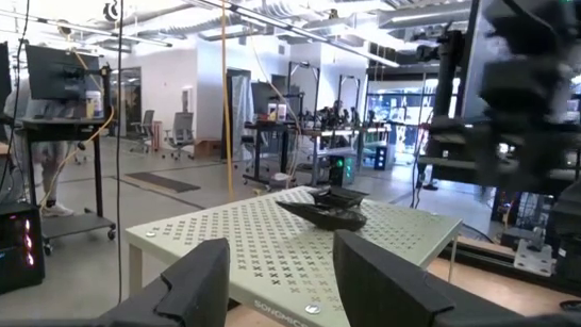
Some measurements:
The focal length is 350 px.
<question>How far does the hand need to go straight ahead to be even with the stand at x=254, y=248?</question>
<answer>6.2 inches</answer>
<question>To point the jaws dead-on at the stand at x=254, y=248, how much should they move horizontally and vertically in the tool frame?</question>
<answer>left: 0.1 inches, then down: 3.8 inches</answer>
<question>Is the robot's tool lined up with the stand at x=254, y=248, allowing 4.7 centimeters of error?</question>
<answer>nope</answer>
